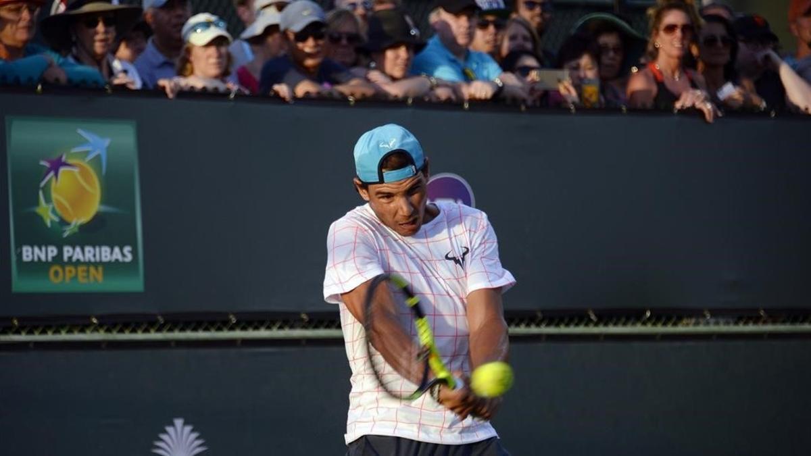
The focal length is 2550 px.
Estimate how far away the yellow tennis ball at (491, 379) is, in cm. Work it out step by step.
Edges: (470, 379), (513, 379)
Physical span ≈ 13.1 cm
Apparent span = 513 − 470 = 43 px
Distance from the camera = focal length × physical span ÷ apparent span = 2550 × 13.1 ÷ 43 = 776.9 cm
